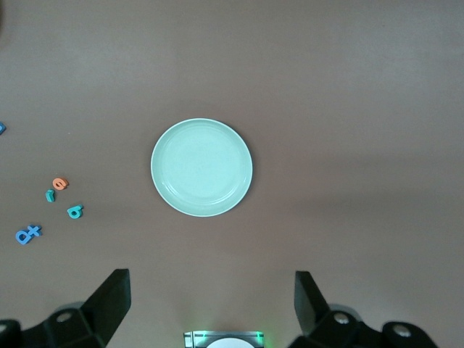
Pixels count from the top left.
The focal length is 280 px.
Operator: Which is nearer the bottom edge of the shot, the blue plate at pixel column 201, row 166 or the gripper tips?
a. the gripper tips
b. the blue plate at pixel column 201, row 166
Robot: a.
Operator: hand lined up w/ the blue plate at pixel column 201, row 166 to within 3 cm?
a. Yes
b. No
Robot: b.
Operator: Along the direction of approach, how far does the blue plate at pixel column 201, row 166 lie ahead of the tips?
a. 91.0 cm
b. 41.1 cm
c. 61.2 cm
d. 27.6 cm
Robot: b.
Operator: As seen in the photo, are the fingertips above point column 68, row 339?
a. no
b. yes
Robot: b.
